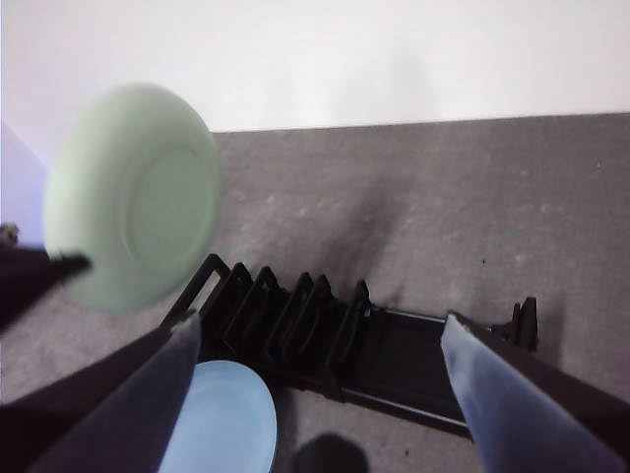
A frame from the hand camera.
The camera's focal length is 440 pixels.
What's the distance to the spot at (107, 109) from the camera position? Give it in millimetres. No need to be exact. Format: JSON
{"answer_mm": 295}

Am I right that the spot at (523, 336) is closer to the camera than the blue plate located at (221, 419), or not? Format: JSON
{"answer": true}

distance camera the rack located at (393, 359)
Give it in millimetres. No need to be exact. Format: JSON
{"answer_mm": 489}

